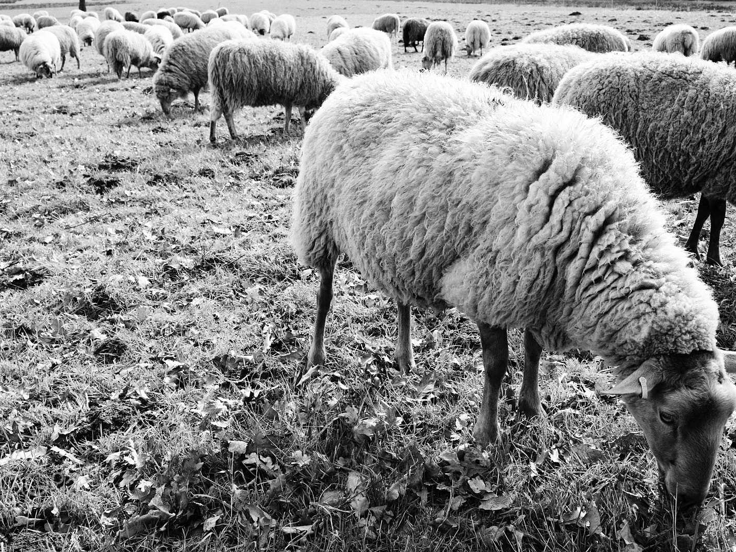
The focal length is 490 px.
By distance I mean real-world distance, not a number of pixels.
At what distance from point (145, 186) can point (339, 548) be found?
19.9ft

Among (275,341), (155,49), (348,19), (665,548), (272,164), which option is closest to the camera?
(665,548)

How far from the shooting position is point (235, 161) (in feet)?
26.2

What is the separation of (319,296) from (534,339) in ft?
4.93

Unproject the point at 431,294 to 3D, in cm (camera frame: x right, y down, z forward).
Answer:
(36, 11, 280)

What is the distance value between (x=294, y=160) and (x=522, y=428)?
6009 mm

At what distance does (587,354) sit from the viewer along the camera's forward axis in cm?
355

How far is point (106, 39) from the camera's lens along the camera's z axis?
1677 centimetres

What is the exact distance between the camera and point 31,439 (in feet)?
9.39

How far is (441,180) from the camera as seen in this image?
8.25 ft

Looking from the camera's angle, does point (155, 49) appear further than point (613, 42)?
Yes

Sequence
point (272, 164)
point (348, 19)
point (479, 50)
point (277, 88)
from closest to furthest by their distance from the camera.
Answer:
point (272, 164) < point (277, 88) < point (479, 50) < point (348, 19)

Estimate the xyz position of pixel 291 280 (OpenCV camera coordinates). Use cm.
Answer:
(-72, 4, 461)

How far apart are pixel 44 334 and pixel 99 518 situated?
1.92 m

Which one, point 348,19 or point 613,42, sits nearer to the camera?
point 613,42

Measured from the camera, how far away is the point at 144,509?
2411mm

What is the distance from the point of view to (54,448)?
2760 mm

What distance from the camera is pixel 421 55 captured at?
82.3 ft

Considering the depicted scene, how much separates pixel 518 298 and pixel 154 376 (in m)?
2.49

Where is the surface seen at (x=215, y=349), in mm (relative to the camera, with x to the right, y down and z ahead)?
(-1144, 549, 3662)

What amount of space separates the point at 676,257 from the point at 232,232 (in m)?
4.40

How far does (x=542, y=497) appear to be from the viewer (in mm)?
2460

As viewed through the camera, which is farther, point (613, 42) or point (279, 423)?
point (613, 42)
